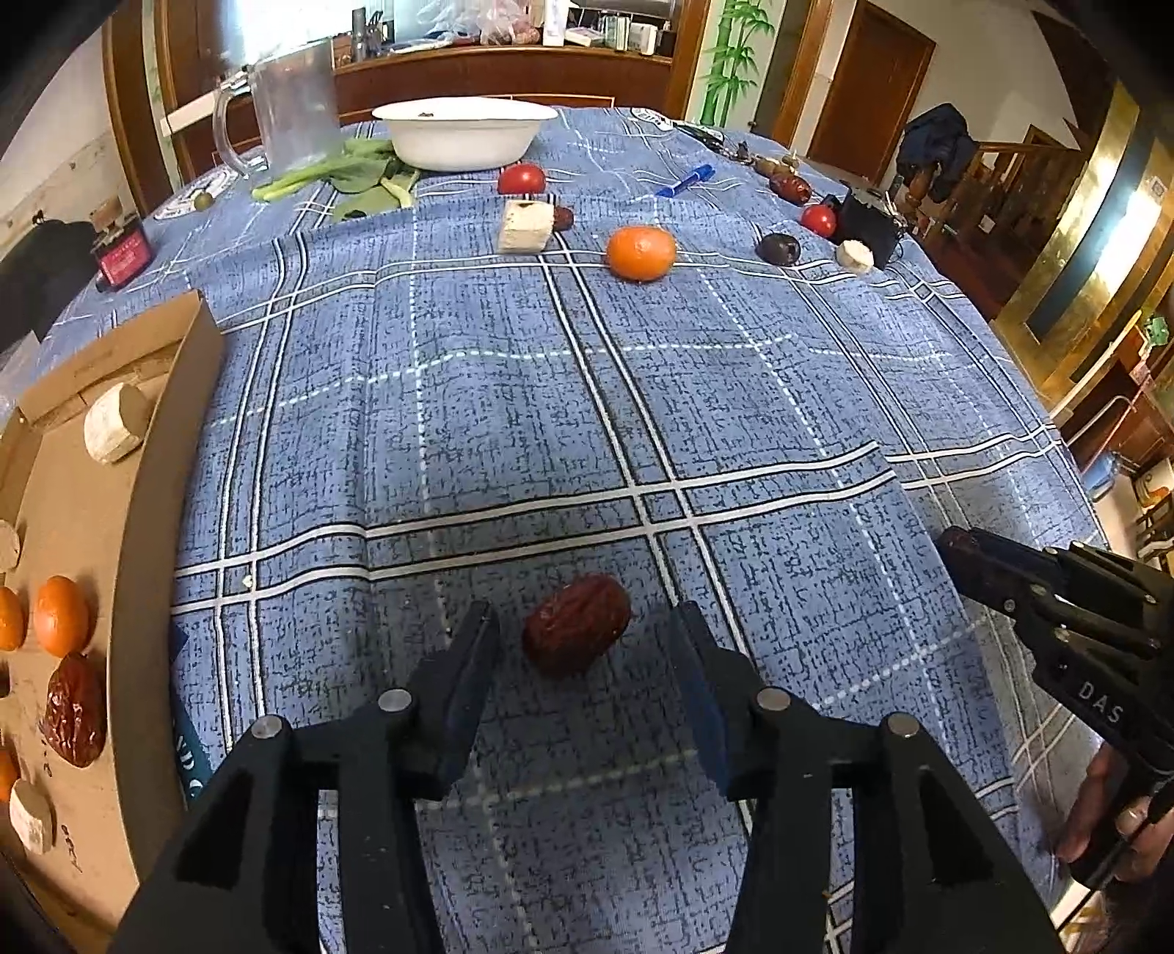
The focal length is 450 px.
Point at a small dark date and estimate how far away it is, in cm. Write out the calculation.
Location: (585, 617)
Edge pixels: (533, 664), (620, 584)
Apparent size = √((620 − 533)² + (664 − 584)²) = 118 px
Physical size ≈ 3.1 cm
Distance = focal length × physical size ÷ apparent size = 450 × 3.1 ÷ 118 = 11.8 cm
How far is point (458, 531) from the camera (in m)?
0.14
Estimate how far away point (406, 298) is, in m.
0.19
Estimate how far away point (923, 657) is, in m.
0.13
